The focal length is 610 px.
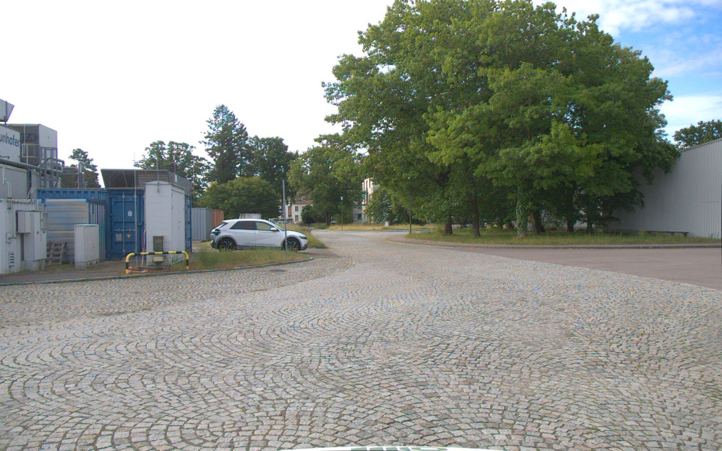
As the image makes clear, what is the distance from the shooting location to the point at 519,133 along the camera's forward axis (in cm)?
3512

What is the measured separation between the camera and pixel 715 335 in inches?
328

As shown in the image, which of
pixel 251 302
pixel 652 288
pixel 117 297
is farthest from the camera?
pixel 117 297

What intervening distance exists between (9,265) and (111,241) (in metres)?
6.04

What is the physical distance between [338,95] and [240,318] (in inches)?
1550

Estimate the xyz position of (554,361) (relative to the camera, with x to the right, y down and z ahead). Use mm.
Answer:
(2136, 1516, 6901)

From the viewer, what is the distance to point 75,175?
94.6 ft

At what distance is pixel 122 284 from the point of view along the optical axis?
54.2 feet

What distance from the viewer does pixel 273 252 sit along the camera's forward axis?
24.5 m

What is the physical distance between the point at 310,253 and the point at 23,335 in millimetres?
21155

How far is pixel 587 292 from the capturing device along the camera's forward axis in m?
12.4

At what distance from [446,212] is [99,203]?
80.6 ft

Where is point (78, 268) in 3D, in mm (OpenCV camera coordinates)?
(-8967, 1378, 18872)

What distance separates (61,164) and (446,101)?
2341 cm

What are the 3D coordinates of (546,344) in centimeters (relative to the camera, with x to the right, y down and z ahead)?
(231, 150, 781)

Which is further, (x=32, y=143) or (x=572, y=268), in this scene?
(x=32, y=143)

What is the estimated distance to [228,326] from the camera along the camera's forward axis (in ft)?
29.6

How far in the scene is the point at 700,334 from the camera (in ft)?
27.5

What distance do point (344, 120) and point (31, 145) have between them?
22.4 meters

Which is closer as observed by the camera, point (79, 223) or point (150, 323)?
point (150, 323)

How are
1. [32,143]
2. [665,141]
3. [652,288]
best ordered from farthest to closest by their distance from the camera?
[665,141] → [32,143] → [652,288]

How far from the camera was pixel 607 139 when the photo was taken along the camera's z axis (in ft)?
123

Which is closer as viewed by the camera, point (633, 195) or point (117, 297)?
point (117, 297)
